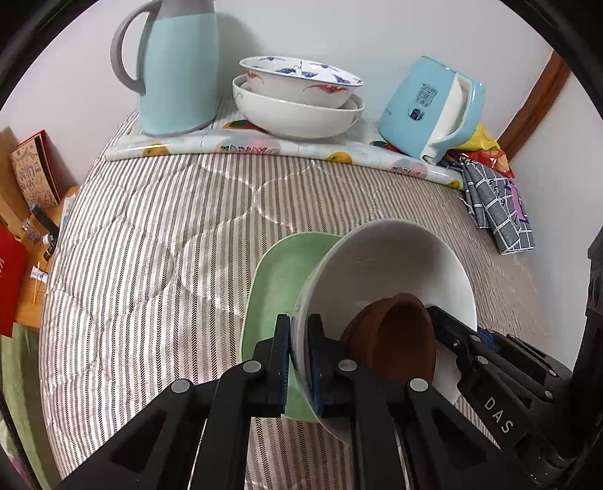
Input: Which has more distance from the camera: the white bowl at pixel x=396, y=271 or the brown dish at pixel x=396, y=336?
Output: The white bowl is the farther one.
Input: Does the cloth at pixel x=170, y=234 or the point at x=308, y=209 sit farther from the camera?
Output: Farther: the point at x=308, y=209
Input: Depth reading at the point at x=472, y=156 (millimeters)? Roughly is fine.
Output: About 383 millimeters from the camera.
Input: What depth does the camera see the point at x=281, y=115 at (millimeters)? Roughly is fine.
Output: Somewhere near 233 millimeters.
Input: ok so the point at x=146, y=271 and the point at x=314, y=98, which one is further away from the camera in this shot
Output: It would be the point at x=314, y=98.
